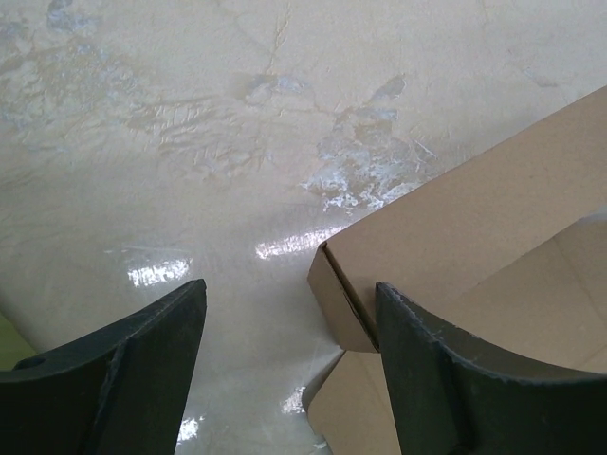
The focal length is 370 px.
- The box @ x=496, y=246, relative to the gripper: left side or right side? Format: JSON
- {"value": "right"}
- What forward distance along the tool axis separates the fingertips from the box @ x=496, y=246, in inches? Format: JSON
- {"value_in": 0.8}
